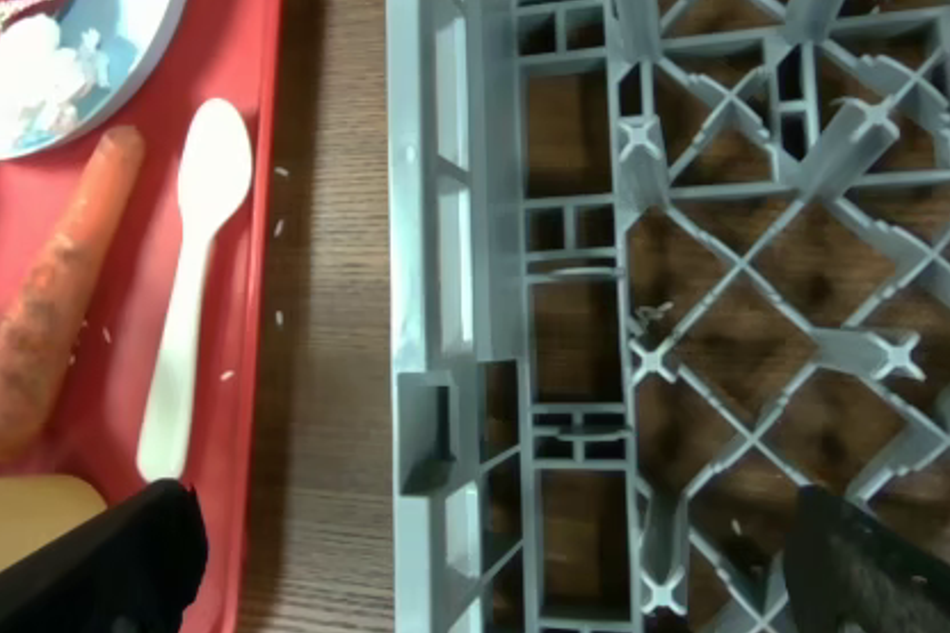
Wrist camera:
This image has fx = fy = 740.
Which side of the carrot do I put my fingers on to slide it closer to the gripper, left or right, in the camera view?
left
Suppose a grasp at the current spot misses the carrot. Seen from the camera, which side of the empty grasp is the carrot on, right or left?
left
